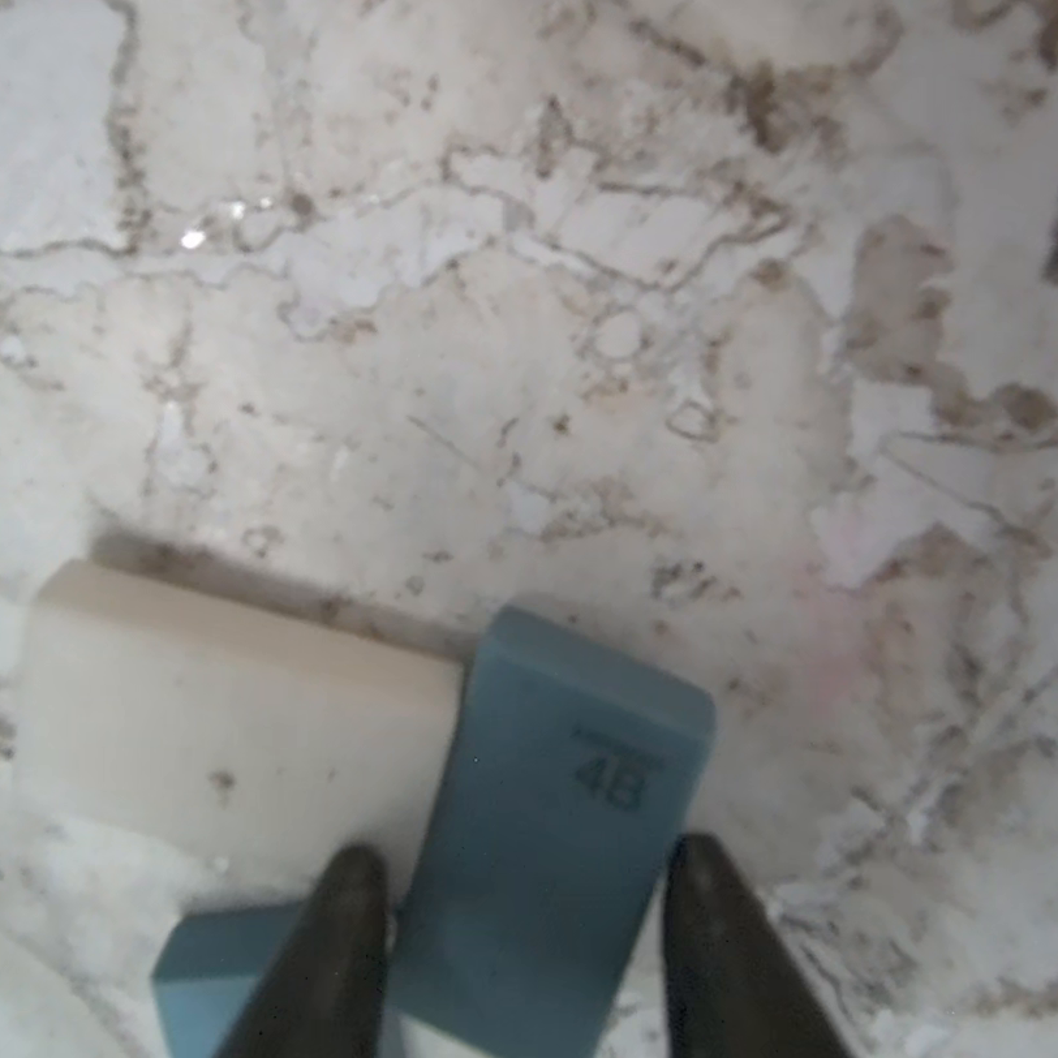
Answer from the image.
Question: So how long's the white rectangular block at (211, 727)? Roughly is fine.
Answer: 4 cm.

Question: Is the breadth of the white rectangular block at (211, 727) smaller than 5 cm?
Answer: Yes.

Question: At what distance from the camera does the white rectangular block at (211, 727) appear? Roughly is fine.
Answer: 9 cm.

